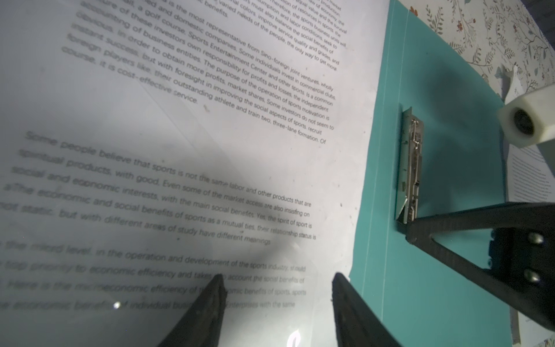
Does the metal clip appear somewhere other than left of the photo's centre? yes
A vertical line starts at the photo's centre and slides sideways. To reach a side edge without ever crossing the teal folder, which way should it slide, right or left? left
Suppose the metal clip moved straight down the image without any sideways drift. Would it end up in the right half of the frame? yes
Which of the image's two halves, right or left, should you print if you want the teal folder out of the print? left
